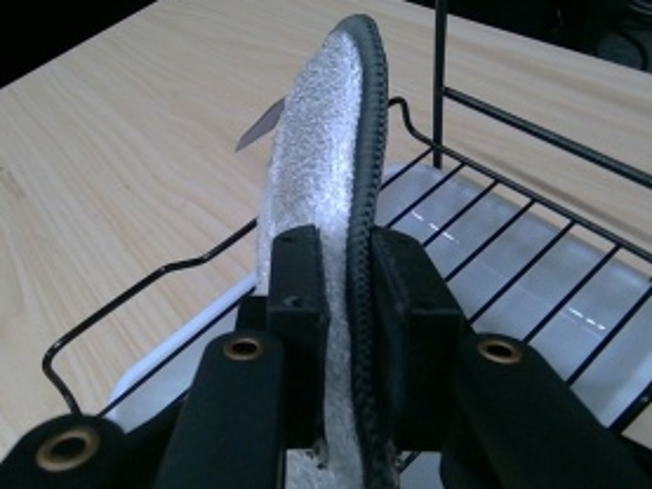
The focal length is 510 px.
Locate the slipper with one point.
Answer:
[321, 125]

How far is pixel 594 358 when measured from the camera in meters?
0.18

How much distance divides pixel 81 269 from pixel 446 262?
0.643 ft

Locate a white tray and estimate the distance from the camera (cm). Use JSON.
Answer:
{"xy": [617, 337], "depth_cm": 18.5}

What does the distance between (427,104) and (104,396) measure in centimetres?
24.2

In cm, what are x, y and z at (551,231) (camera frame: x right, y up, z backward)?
(9.5, 0.6, -22.3)

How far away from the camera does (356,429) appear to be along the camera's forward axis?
0.273ft

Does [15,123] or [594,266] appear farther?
[15,123]

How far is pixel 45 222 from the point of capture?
307 mm

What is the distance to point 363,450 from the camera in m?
0.08

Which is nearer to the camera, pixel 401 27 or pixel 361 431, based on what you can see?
pixel 361 431

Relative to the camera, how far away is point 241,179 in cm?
30.1

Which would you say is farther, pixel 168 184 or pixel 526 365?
pixel 168 184

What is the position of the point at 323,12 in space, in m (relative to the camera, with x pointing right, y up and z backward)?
(-0.002, 0.189, -0.411)

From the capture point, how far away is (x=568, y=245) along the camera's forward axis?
21.5 centimetres

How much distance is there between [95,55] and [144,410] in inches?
14.38

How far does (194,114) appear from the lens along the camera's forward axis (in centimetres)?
35.1

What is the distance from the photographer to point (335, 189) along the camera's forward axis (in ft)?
0.36

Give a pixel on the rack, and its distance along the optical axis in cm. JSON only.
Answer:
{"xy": [140, 287], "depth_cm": 26.2}

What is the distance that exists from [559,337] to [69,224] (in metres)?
0.27
